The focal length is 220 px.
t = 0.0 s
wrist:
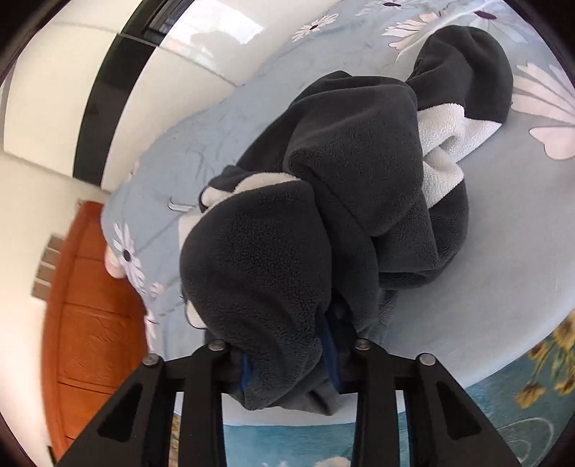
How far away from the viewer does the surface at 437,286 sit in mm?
140 millimeters
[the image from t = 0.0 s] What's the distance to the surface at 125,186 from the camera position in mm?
654 millimeters
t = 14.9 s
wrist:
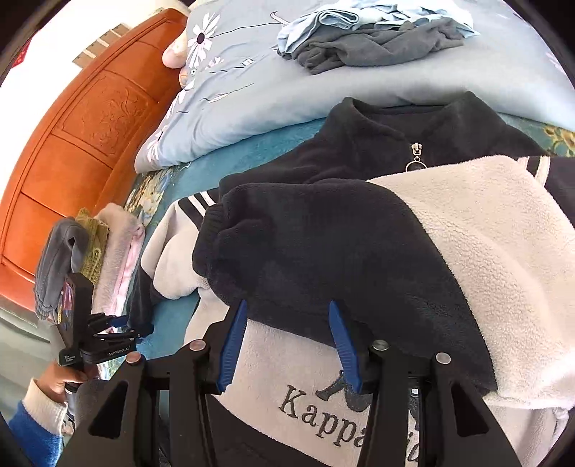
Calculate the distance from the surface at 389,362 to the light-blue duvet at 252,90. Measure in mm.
412 millimeters
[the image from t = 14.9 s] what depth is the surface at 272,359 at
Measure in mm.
157 millimeters
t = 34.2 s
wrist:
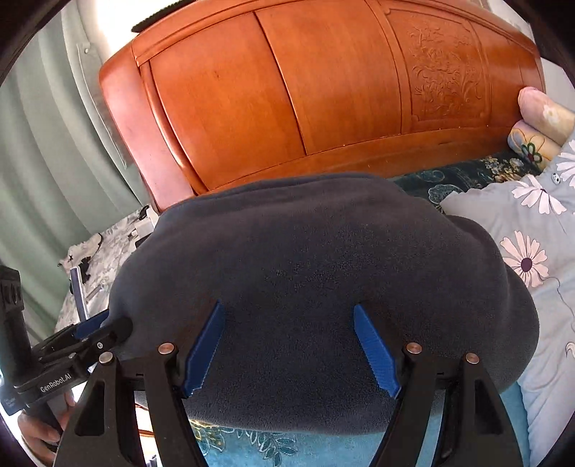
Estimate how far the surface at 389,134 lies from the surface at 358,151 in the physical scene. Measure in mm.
92 millimeters
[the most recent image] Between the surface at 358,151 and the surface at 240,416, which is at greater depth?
the surface at 358,151
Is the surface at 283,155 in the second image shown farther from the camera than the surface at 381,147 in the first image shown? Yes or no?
yes
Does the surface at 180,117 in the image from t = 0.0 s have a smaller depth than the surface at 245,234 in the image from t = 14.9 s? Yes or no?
no
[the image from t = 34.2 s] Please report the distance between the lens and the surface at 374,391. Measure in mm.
85 millimeters
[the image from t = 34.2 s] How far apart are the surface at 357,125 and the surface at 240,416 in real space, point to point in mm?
526 millimeters
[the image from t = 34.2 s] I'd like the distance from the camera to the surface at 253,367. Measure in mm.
104 millimeters
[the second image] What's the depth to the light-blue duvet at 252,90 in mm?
312 millimeters
